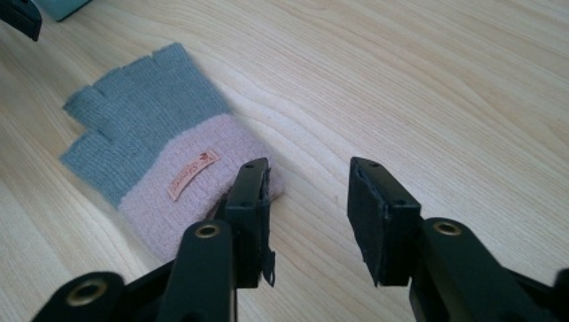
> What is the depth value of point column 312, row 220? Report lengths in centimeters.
Around 17.9 centimeters.
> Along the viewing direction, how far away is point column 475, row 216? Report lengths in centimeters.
Somewhere near 17.5 centimeters.
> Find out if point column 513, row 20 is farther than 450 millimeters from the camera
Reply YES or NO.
NO
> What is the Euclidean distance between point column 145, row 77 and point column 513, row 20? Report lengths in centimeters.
Roughly 30.0 centimeters.
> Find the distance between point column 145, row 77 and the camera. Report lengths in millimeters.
It's roughly 224 millimeters from the lens.
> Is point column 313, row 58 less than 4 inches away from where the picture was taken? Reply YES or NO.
NO
